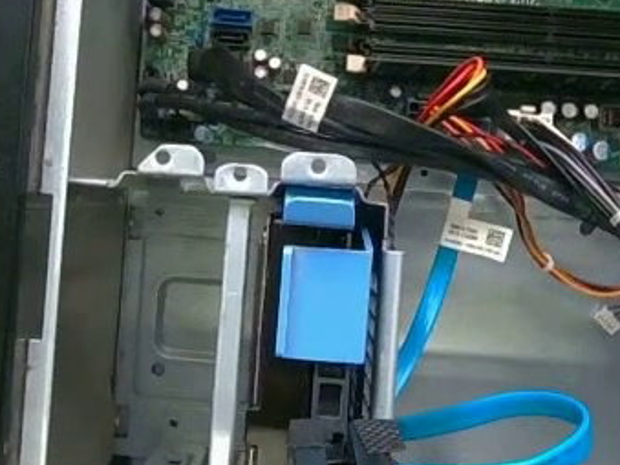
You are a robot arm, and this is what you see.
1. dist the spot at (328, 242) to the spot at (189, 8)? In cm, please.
approx. 17.5 centimetres
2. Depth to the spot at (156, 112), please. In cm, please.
approx. 29.6 centimetres
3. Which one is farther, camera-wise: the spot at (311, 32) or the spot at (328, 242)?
the spot at (311, 32)
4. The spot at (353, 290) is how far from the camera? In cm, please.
approx. 17.1 centimetres
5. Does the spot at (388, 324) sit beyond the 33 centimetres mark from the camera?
no
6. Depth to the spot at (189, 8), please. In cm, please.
approx. 30.6 centimetres
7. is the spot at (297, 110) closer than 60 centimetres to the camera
yes
